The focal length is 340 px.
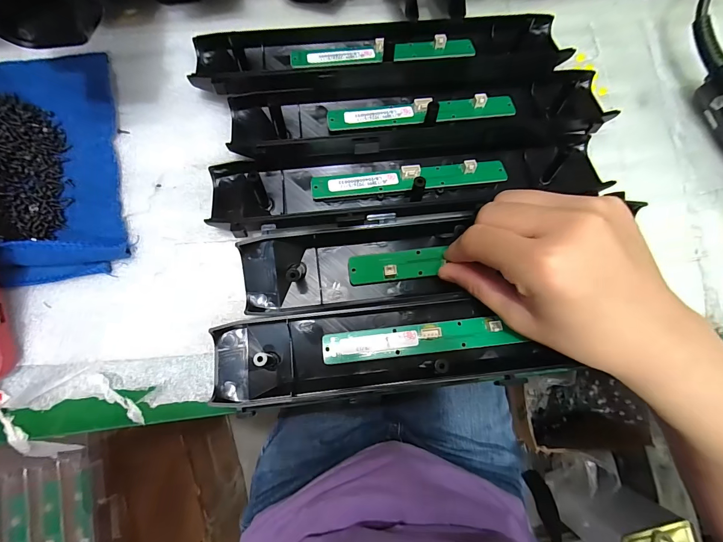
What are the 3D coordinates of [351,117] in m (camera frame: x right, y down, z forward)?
(-0.007, -0.111, 0.244)

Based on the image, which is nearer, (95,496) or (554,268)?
(554,268)

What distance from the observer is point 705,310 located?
0.250 m

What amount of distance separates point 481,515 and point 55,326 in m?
0.385

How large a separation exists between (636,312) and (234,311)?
0.221 meters

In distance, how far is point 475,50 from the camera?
0.835ft

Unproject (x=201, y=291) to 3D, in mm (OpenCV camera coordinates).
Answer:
(-107, 14, 225)

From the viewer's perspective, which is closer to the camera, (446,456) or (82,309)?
(82,309)

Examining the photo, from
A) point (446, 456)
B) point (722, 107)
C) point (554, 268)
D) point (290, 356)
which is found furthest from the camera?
point (446, 456)

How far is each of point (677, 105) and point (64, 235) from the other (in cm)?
46.8

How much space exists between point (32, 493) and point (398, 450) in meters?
0.446

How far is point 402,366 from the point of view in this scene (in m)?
0.225

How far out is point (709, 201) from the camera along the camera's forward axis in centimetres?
25.6

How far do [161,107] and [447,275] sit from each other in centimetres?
23.7

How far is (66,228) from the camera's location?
0.227 metres

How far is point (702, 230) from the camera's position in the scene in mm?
251

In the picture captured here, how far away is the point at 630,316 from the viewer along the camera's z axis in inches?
5.98

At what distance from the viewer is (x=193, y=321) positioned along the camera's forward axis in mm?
222

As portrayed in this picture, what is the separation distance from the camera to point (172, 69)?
0.248 metres

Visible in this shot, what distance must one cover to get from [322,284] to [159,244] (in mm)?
115

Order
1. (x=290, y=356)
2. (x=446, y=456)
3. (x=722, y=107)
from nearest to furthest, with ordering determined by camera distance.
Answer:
(x=290, y=356), (x=722, y=107), (x=446, y=456)

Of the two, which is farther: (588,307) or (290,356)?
(290,356)

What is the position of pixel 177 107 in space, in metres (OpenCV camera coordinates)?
(-0.135, -0.120, 0.246)
